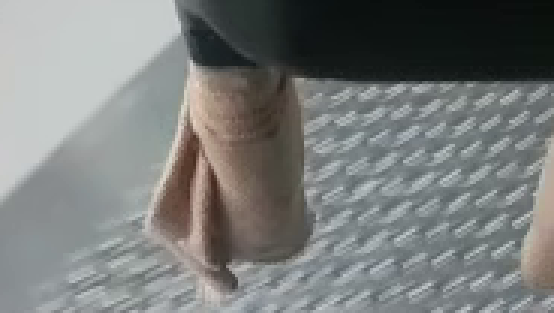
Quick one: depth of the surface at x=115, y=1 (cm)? 51.2 centimetres
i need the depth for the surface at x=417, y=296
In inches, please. 15.6 inches
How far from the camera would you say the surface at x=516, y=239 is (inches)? 16.2 inches
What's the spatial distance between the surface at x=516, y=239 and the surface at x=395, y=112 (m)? 0.090 metres
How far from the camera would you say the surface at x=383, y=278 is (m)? 0.403 metres
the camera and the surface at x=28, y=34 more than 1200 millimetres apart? Nope
